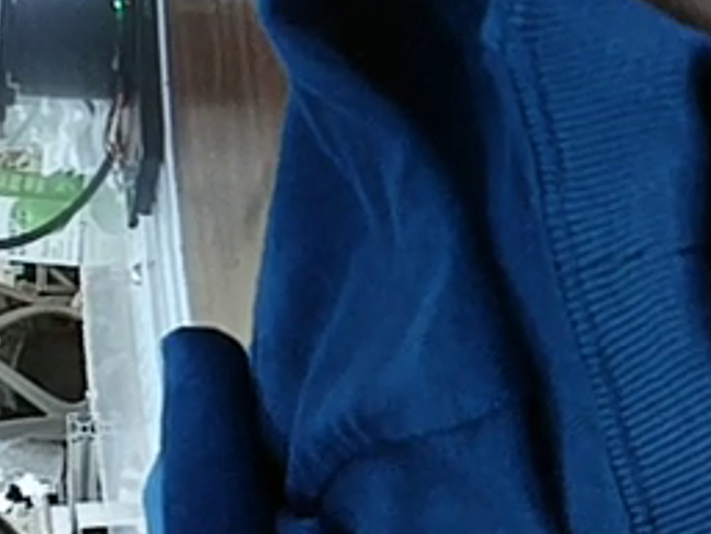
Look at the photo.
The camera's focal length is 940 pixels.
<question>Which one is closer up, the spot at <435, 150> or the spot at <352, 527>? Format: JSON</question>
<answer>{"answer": "spot at <435, 150>"}</answer>
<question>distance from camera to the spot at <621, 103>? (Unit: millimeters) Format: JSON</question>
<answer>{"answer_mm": 88}</answer>
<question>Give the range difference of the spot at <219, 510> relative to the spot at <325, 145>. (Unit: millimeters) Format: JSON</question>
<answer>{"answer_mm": 35}</answer>
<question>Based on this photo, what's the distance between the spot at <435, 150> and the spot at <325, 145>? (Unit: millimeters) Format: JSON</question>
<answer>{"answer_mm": 29}</answer>
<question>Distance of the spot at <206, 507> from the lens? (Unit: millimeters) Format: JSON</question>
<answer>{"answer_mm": 178}</answer>
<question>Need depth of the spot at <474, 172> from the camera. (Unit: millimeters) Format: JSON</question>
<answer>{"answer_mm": 117}</answer>
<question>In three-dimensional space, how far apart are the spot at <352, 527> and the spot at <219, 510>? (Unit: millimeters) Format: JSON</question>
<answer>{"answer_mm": 34}</answer>
